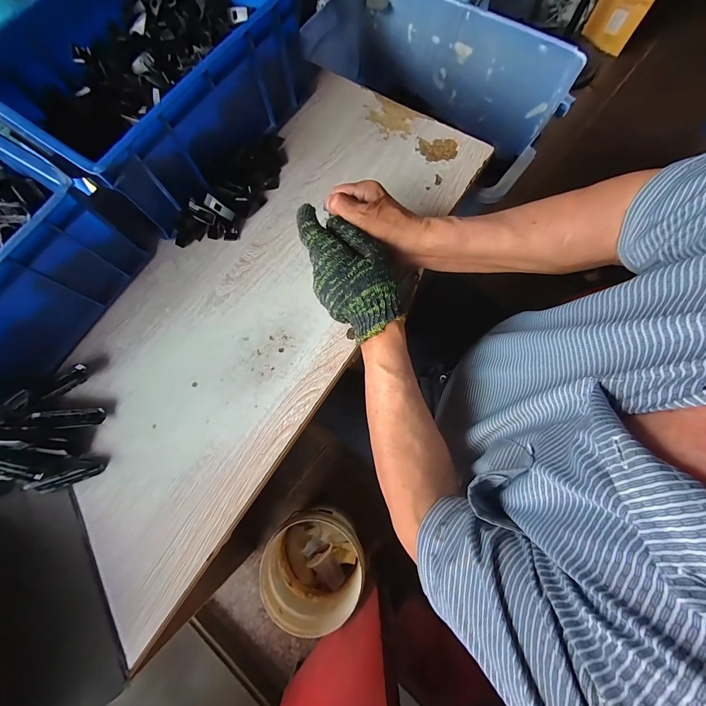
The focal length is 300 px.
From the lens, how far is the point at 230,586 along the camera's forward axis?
1.047m

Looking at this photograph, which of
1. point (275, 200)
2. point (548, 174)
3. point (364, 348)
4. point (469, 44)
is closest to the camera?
point (364, 348)

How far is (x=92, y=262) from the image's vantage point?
1.166 ft

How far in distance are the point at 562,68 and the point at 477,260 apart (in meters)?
0.540

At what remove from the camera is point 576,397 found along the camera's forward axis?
23.2 cm

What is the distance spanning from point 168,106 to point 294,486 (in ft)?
3.358

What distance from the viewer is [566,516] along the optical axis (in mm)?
198

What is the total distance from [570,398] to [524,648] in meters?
0.167

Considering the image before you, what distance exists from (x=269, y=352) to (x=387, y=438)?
0.179 m

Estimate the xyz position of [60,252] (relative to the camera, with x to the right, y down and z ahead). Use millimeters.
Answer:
(-310, -106, 323)

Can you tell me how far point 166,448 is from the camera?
36.3cm

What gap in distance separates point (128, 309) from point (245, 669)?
107.5cm

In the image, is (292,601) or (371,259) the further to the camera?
(292,601)

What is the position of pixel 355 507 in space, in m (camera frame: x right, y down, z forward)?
(0.007, 0.502, 0.989)

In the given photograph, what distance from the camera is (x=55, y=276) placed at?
329mm

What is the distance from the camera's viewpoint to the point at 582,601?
0.554 feet

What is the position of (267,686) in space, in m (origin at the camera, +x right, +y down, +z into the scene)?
(-0.244, 0.954, 0.871)

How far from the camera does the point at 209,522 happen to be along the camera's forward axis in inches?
13.19

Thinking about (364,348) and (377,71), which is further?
(377,71)

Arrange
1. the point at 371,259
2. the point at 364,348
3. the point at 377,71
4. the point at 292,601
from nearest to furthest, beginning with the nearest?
the point at 371,259 < the point at 364,348 < the point at 377,71 < the point at 292,601

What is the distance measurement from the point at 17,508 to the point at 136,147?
436mm

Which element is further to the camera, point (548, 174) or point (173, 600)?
point (548, 174)

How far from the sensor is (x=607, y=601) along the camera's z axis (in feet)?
0.505
